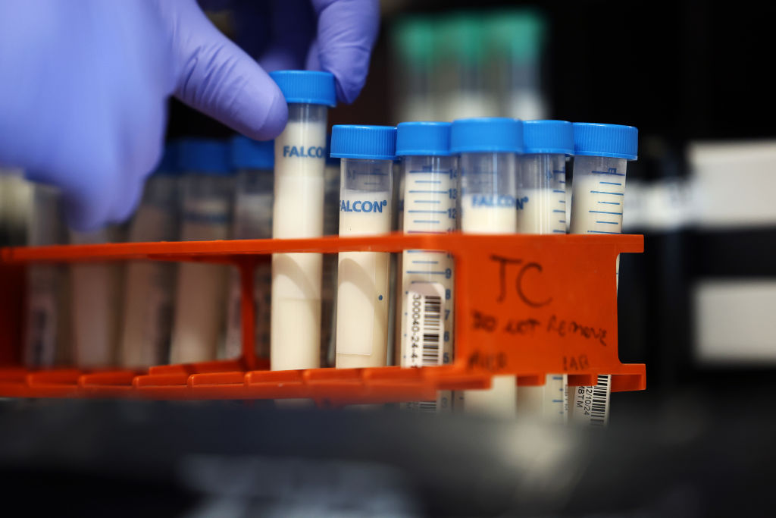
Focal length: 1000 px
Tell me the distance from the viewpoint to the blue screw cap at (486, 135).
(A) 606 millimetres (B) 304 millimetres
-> (B)
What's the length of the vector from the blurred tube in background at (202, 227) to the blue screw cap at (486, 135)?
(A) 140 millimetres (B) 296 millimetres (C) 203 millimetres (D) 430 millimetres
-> (A)
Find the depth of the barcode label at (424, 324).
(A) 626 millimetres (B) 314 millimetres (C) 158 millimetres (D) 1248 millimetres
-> (B)
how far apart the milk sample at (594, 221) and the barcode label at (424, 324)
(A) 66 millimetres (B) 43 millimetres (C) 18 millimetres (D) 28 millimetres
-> (A)
